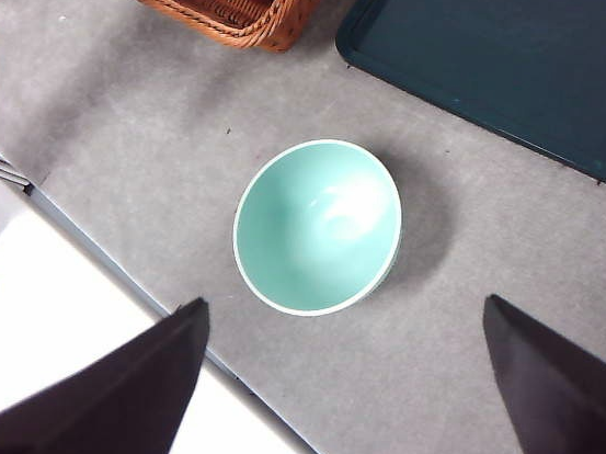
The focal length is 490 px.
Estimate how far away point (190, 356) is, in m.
0.11
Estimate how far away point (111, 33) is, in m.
0.53
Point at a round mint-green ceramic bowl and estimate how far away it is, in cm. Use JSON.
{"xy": [317, 230], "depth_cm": 38.4}
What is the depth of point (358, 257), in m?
0.36
